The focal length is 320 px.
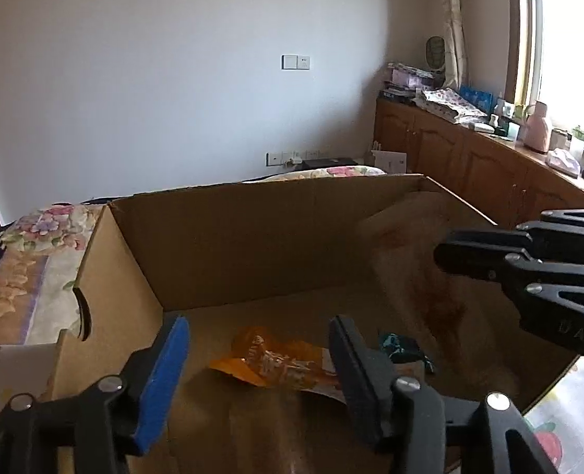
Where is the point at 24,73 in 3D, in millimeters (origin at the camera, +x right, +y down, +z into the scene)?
(-1379, -884, 1079)

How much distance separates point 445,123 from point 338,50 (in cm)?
77.1

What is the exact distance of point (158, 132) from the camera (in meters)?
1.585

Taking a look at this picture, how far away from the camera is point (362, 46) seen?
1713mm

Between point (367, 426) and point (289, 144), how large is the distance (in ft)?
6.368

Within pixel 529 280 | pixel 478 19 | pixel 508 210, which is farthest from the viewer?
pixel 478 19

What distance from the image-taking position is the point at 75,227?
0.812 meters

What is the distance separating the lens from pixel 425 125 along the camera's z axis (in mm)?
1606

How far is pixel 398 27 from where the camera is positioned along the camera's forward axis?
1.707m

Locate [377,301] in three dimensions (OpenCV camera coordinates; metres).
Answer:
(0.089, 0.066, 0.321)

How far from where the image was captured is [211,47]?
1443mm

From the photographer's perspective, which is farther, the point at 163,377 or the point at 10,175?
the point at 10,175

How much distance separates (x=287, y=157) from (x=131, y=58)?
3.598 ft

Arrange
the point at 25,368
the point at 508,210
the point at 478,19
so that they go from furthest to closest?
the point at 478,19
the point at 508,210
the point at 25,368

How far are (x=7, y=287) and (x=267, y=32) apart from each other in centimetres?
167.3

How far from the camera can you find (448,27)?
142.5cm

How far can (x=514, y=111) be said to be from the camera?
1329 mm

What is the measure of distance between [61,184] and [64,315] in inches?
53.87

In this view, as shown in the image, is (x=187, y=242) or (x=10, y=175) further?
(x=10, y=175)

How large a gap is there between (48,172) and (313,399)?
191.5 centimetres

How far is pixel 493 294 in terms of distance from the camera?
22.1cm

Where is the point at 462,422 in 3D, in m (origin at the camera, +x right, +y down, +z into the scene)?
(0.045, 0.047, 0.064)
